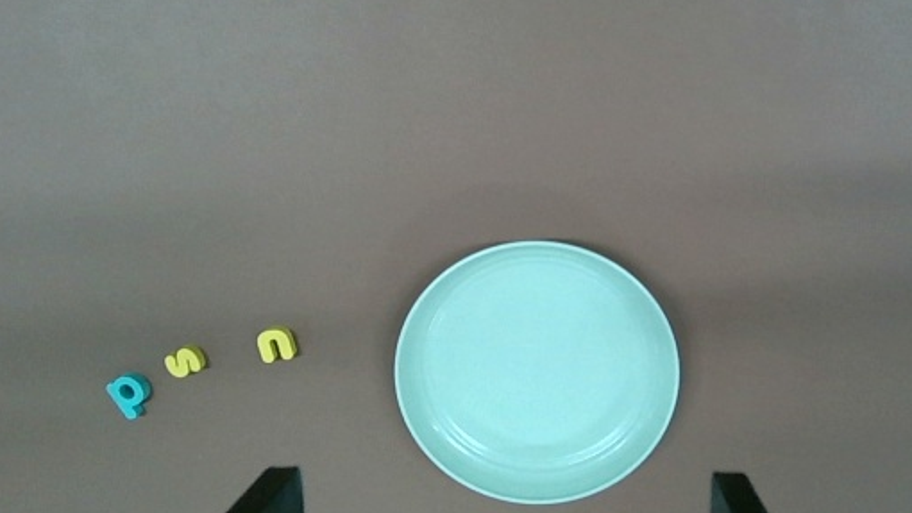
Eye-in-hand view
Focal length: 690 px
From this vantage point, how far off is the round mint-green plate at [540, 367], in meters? 0.501
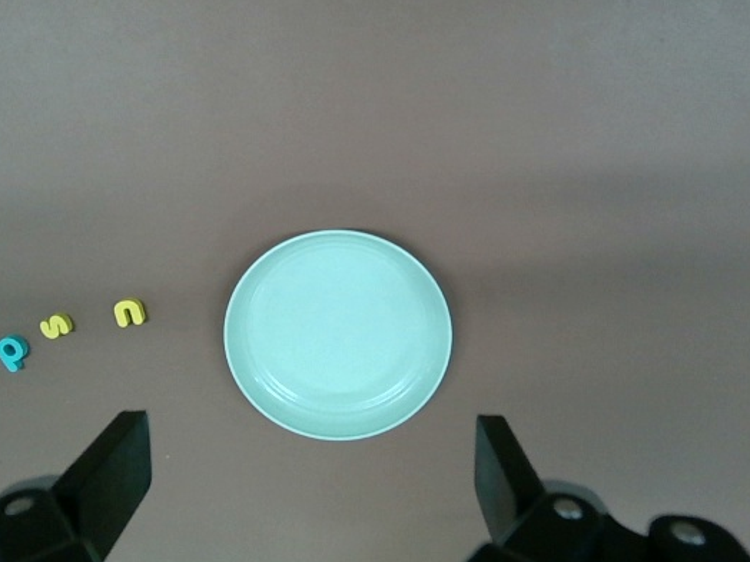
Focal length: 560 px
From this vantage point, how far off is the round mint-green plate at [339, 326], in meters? 0.500
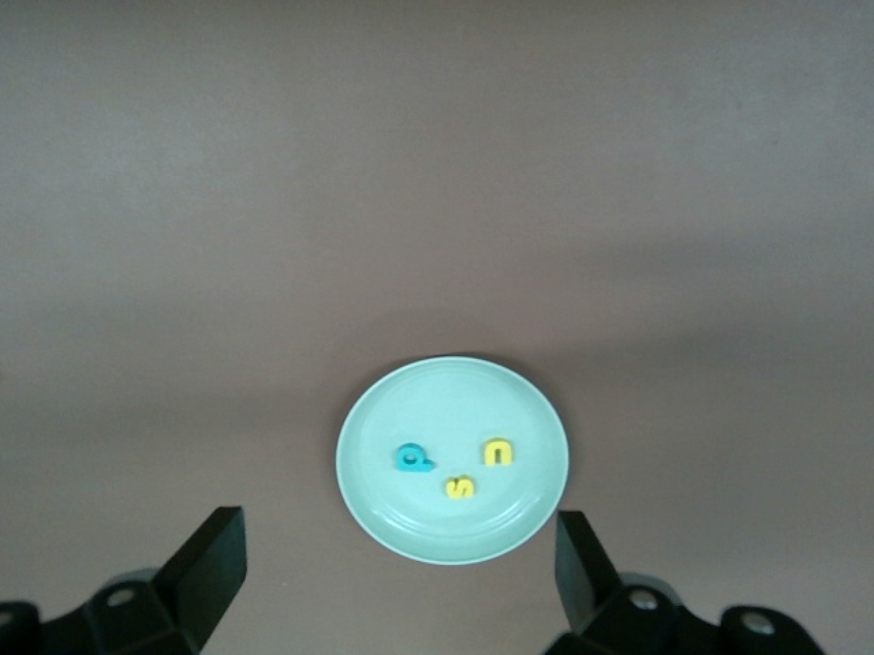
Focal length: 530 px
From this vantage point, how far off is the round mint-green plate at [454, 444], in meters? 0.468
